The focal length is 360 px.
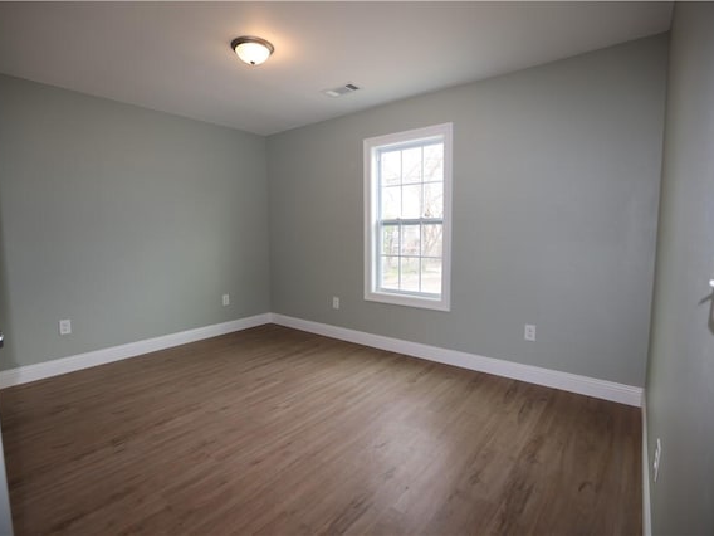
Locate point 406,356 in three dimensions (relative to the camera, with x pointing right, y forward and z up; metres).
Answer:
(0.49, 3.64, -0.88)

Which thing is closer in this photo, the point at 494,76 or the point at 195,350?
the point at 494,76

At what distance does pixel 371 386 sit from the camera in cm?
296

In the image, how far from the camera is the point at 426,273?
3602 millimetres

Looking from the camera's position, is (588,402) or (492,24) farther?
(588,402)

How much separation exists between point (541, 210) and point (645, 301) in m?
0.92

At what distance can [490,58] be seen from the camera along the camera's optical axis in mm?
2687

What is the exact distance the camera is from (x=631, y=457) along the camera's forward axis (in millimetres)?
2050

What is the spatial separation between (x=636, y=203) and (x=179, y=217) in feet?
13.5

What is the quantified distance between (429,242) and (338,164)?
1388 millimetres

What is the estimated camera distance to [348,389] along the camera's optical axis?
2.91m

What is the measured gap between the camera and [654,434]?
173 cm

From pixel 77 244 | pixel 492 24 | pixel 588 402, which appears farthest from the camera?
pixel 77 244

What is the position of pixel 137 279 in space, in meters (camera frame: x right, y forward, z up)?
(-2.25, 3.65, -0.12)

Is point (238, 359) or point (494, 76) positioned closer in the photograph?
point (494, 76)

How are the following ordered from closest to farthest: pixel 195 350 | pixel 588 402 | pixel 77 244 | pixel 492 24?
1. pixel 492 24
2. pixel 588 402
3. pixel 77 244
4. pixel 195 350

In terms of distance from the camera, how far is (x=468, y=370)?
326cm

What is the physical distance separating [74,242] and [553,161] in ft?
13.5

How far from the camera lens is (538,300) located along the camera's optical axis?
293 centimetres

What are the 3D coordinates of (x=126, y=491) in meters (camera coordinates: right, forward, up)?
(-1.14, 1.75, -1.10)

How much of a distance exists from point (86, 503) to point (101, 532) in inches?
9.9

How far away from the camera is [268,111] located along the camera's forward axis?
12.5 ft

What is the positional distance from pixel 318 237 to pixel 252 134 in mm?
1628
